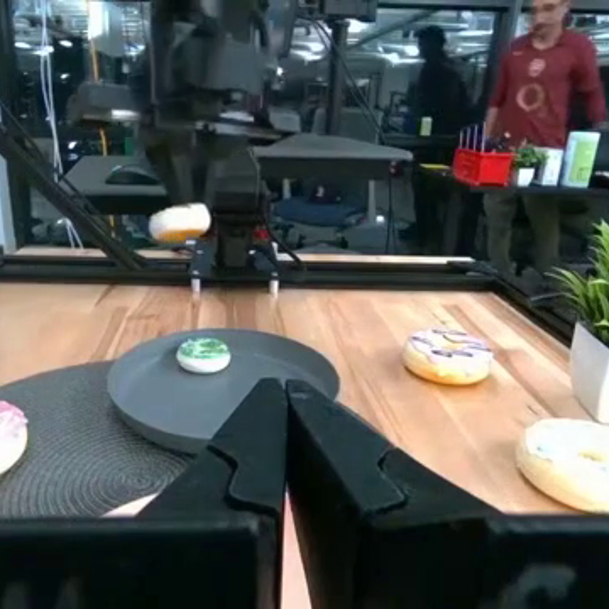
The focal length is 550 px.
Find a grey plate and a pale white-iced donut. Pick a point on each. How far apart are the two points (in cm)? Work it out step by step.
Grey plate: pixel (176, 405), depth: about 45.0 cm
Pale white-iced donut: pixel (447, 356), depth: about 50.9 cm
Offset across the image: about 24.7 cm
Depth offset = 50.9 - 45.0 = 5.9 cm
Total distance = sqrt(offset across the image^2 + depth offset^2) = sqrt(24.7^2 + 5.9^2) = 25.4 cm
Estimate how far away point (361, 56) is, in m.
3.454
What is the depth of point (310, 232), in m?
3.036
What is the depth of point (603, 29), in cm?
336.2
